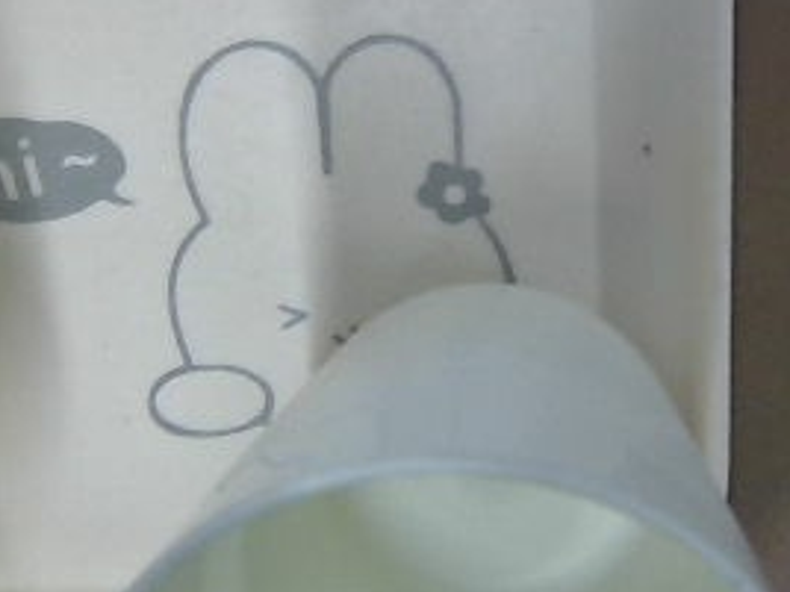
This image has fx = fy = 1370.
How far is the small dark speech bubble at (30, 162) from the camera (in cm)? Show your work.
Physical span ≈ 1.5 cm
Opposite edges: (30, 122), (30, 222)
Span in pixels = 222 − 122 = 100 px
Distance = focal length × physical span ÷ span in pixels = 1370 × 1.5 ÷ 100 = 20.6 cm
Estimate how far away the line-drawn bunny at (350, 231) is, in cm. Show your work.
Physical span ≈ 4.7 cm
Opposite edges: (185, 239), (494, 225)
Span in pixels = √((494 − 185)² + (239 − 225)²) = 309 px
Distance = focal length × physical span ÷ span in pixels = 1370 × 4.7 ÷ 309 = 20.8 cm
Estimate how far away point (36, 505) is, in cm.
21.9
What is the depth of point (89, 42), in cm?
20.0
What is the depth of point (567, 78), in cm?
20.1
